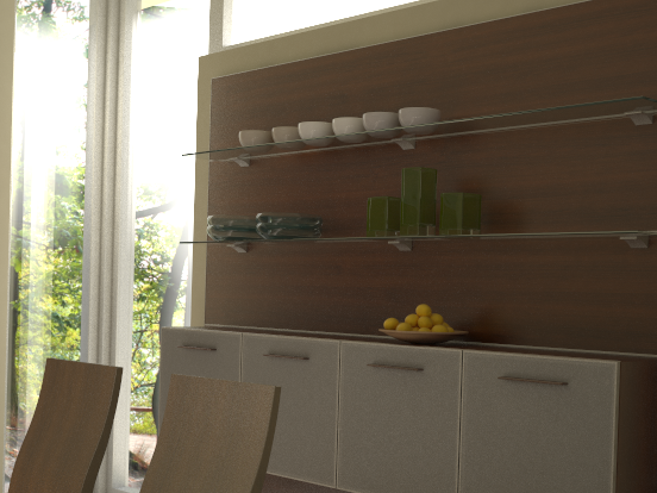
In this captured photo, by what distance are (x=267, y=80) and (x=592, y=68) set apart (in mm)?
1808

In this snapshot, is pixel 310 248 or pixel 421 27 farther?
pixel 310 248

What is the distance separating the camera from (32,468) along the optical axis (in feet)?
8.86

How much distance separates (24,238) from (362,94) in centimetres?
239

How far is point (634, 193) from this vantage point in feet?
11.4

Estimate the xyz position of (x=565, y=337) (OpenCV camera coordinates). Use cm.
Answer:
(83, 32, 365)

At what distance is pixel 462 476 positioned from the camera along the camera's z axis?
352cm

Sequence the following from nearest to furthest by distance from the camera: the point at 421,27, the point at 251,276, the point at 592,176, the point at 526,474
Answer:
the point at 526,474, the point at 592,176, the point at 421,27, the point at 251,276

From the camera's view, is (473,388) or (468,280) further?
(468,280)

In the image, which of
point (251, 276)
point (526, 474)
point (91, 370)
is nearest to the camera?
point (91, 370)

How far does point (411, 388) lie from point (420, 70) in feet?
4.33

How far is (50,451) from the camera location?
2.67 metres

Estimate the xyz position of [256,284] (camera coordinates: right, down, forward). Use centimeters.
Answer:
(-33, 18, 497)

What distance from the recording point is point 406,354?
3749mm

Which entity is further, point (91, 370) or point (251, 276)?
point (251, 276)

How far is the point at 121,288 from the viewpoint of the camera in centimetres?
616

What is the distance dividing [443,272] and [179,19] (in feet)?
8.28

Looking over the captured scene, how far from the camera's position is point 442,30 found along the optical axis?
4.18 m

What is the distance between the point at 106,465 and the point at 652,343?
3758mm

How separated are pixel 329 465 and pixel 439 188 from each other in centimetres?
116

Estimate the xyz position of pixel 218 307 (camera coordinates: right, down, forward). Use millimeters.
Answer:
(-535, 301, 5191)

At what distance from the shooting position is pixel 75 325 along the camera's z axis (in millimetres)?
6128

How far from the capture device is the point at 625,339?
3468 mm
